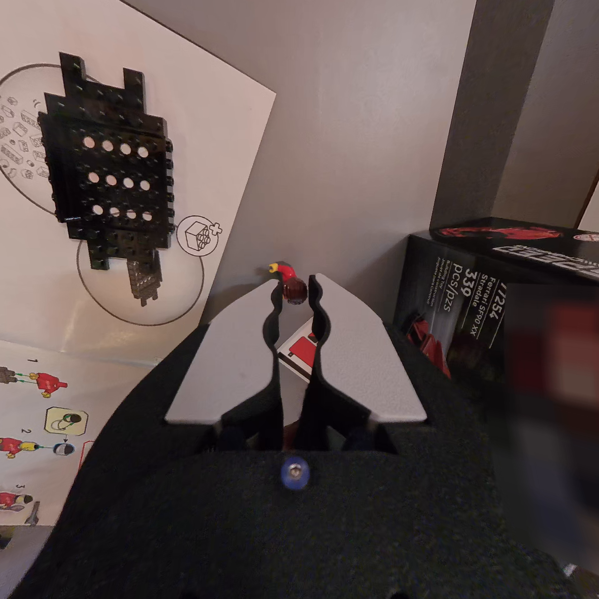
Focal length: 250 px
Operator: Not the pixel distance, the real one: how far is pixel <199, 197> from pixel <252, 210> in m? Answer in JSON.
Robot: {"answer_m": 0.031}
Operator: What's the depth of pixel <323, 370> in this frame in m? Answer in JSON.
Robot: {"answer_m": 0.076}
Operator: What's the front-to-back distance from pixel <126, 76> to pixel <579, 106>, relative to the camera in m? Answer in JSON.
Robot: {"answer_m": 0.049}
Operator: depth from camera for pixel <199, 197>
In m, please. Answer in JSON.
Robot: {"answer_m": 0.145}
Operator: What's the straight distance from pixel <101, 239> over to pixel <126, 76> in m? Answer in JSON.
Robot: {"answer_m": 0.079}
Operator: Which is the closer of the two, pixel <101, 239> or pixel <50, 458>? Answer in JSON.
Robot: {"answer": "pixel <101, 239>"}
